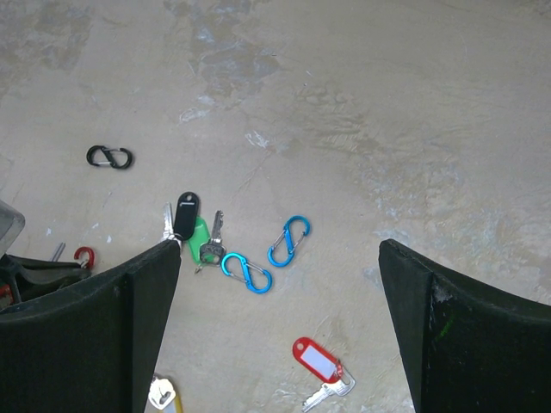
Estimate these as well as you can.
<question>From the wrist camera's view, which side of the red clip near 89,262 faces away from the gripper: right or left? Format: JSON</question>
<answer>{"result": "left"}</answer>
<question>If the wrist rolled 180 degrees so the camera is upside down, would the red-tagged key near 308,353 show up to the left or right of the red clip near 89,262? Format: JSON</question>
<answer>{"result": "left"}</answer>
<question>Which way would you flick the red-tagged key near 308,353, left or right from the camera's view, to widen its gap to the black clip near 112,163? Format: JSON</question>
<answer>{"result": "right"}</answer>
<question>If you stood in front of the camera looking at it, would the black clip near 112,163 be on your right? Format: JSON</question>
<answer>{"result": "yes"}</answer>
